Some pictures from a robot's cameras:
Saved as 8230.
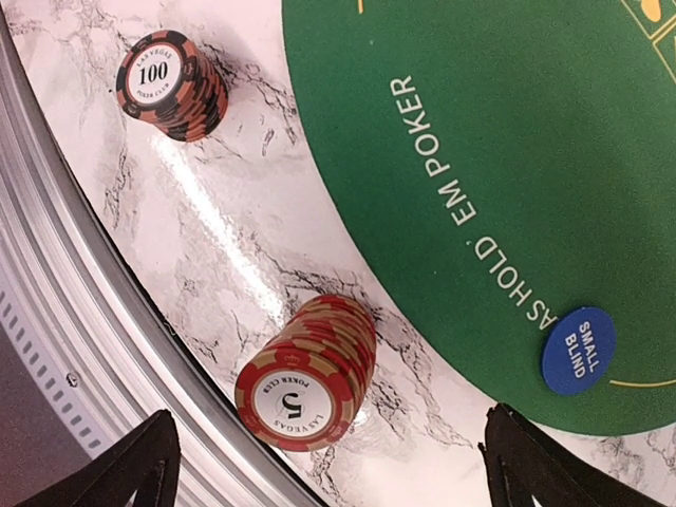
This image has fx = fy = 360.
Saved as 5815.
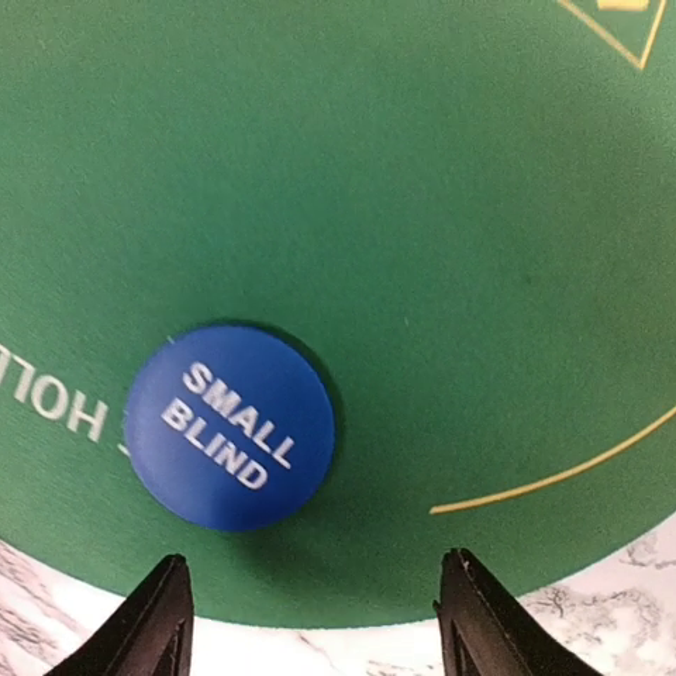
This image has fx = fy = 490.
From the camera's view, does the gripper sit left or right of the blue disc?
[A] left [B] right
B
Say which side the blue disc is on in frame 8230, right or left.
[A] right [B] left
A
